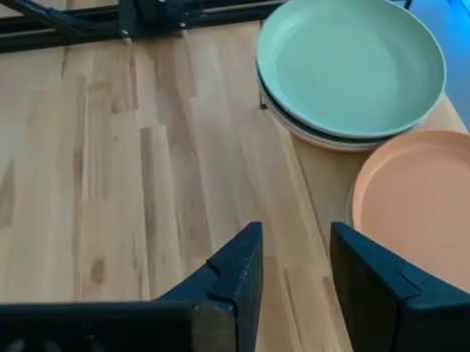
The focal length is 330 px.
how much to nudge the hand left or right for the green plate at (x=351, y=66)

My estimate is 0.081 meters to the right.

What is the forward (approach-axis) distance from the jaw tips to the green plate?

Close to 0.293 meters.

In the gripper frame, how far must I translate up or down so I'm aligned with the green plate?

Estimate: 0.048 meters up.

